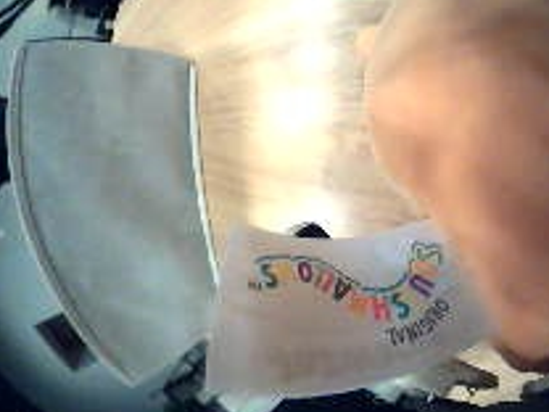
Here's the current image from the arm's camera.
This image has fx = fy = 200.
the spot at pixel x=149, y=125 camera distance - 13.3 cm
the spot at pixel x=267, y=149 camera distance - 13.4 cm
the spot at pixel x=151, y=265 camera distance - 15.9 cm
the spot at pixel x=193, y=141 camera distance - 17.2 cm
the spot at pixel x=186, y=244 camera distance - 18.8 cm
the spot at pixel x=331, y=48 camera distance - 8.6 cm
